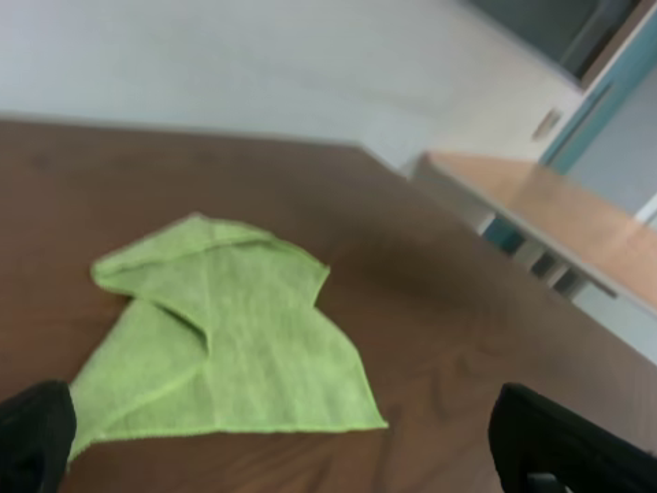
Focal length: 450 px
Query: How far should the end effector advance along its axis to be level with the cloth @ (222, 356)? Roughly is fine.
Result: about 23 centimetres
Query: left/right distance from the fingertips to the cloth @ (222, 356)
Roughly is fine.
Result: left by 5 centimetres
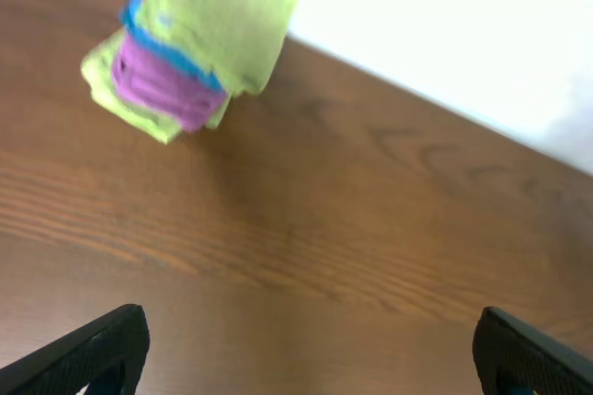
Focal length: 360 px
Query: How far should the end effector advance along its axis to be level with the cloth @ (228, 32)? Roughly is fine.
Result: about 30 centimetres
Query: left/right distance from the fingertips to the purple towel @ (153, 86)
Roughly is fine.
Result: left by 16 centimetres
